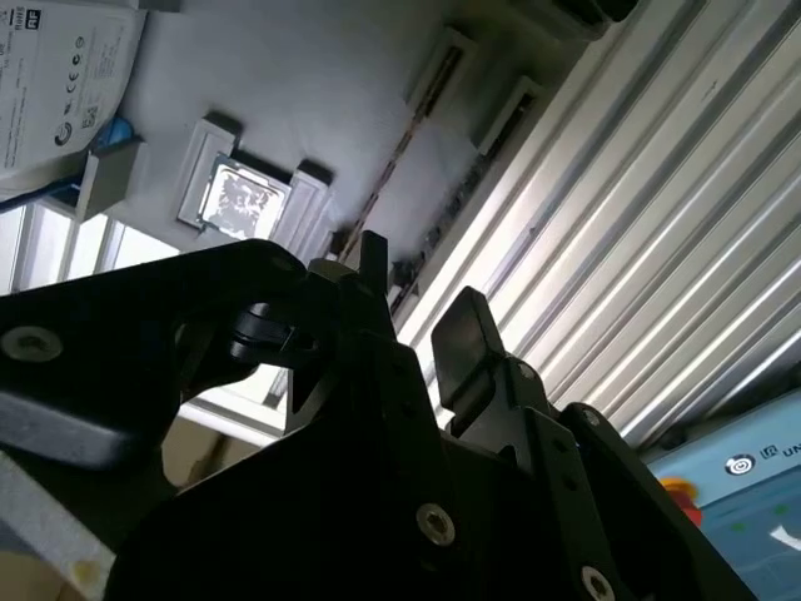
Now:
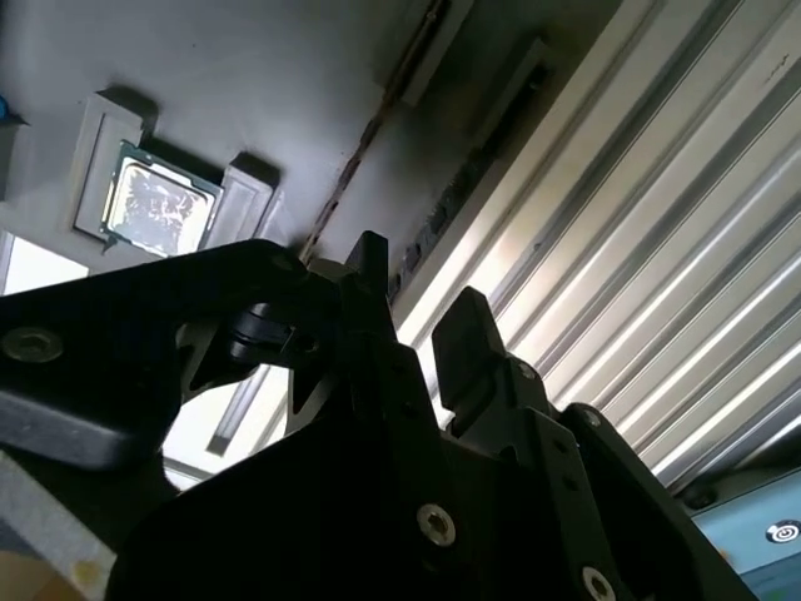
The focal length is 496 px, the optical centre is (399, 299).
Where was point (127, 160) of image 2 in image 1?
[221, 167]
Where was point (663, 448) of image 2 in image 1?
[642, 401]
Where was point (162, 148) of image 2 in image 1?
[245, 157]
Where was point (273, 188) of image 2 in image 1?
[328, 186]
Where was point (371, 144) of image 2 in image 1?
[404, 151]
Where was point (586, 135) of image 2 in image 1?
[567, 142]
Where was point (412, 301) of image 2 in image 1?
[433, 272]
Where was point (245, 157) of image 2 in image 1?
[307, 163]
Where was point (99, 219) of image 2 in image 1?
[196, 212]
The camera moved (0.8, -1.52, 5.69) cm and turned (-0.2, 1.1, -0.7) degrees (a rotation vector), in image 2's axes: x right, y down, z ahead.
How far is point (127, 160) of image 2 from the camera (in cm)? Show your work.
Same point in image 1: (221, 167)
Lens distortion: small
With the camera's turn undone = (221, 167) rotated by (0.2, -1.1, 0.7) degrees = (212, 162)
Shift in x = 212 - 127 = 85 px
Pixels from centre = 212 - 399 = -187 px
Depth = (focal length * move right - pixels from centre * move ahead) / shift = (496 * 0.8 - (-187) * 5.69) / 85 = (396.8 - (-1064.03)) / 85 = 1460.83 / 85 = 17.2 cm
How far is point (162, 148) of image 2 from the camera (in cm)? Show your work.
Same point in image 1: (245, 157)
Lens distortion: small
With the camera's turn undone = (245, 157) rotated by (0.2, -1.1, 0.7) degrees = (236, 152)
Shift in x = 236 - 162 = 74 px
Pixels from centre = 236 - 399 = -163 px
Depth = (focal length * move right - pixels from centre * move ahead) / shift = (496 * 0.8 - (-163) * 5.69) / 74 = (396.8 - (-927.47)) / 74 = 1324.27 / 74 = 17.9 cm
